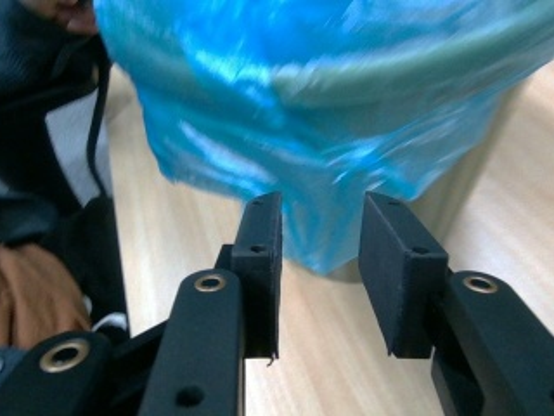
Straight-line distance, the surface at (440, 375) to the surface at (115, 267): 347 millimeters.
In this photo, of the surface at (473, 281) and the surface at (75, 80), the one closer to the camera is the surface at (473, 281).
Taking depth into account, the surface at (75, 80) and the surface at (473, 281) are 457 millimeters apart.
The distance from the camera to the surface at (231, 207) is 350 millimeters.
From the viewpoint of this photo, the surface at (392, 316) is 80 millimeters away.
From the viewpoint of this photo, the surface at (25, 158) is 481 millimeters away.
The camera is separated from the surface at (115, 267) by 362 millimeters.
